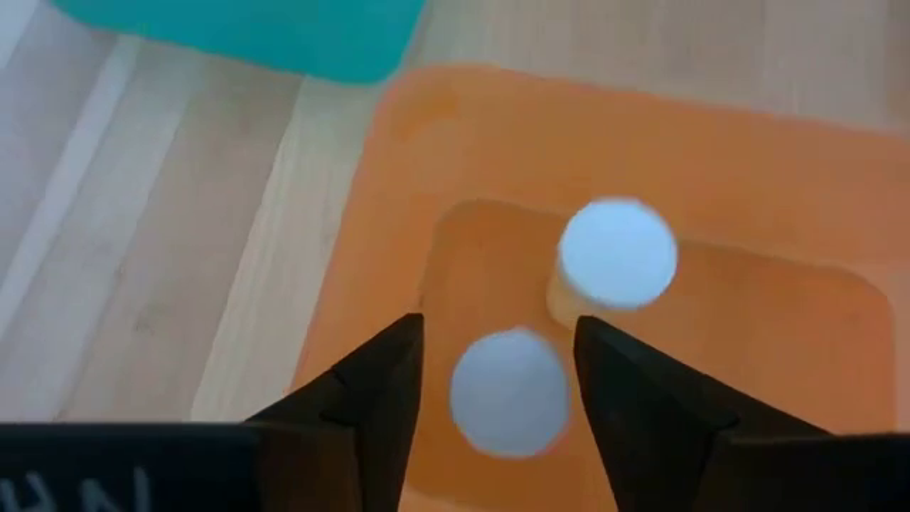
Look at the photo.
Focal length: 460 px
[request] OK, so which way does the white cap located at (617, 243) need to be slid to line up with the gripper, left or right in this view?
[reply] left
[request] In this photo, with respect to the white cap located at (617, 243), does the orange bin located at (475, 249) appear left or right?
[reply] left
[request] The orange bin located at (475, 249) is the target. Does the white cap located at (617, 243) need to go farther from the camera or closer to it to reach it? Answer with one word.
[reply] farther
